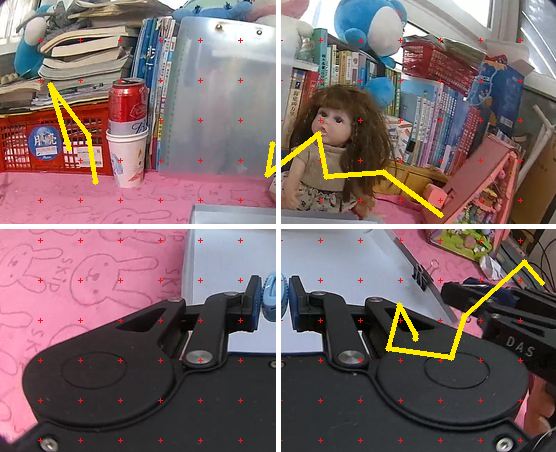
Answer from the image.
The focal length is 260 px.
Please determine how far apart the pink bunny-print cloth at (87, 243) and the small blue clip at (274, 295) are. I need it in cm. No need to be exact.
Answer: Approx. 28 centimetres
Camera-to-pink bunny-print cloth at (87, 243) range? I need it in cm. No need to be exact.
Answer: Approx. 27 centimetres
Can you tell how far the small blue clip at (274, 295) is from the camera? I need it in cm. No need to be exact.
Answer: Approx. 13 centimetres
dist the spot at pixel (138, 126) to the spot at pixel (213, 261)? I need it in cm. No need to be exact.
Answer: Approx. 25 centimetres
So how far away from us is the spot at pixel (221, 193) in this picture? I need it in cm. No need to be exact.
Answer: Approx. 45 centimetres
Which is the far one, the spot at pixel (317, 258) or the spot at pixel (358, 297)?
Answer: The spot at pixel (317, 258)
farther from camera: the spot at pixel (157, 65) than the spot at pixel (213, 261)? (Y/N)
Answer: Y
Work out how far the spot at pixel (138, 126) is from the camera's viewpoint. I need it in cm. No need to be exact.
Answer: Approx. 35 centimetres
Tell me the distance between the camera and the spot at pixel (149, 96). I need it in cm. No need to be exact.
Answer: Approx. 39 centimetres
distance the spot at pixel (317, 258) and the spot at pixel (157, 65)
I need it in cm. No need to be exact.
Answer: Approx. 42 centimetres
